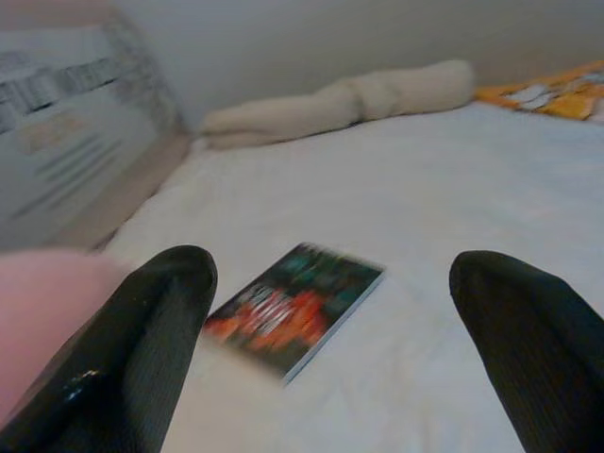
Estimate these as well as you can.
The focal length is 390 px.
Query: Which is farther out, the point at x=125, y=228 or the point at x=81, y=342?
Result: point at x=125, y=228
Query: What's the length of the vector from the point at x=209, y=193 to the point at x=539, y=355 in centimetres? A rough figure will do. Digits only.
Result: 84
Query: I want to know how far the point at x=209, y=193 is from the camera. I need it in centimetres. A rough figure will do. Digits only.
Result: 86
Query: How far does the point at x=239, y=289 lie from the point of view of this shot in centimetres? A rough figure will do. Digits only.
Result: 52
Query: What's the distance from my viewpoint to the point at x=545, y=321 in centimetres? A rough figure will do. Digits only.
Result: 7
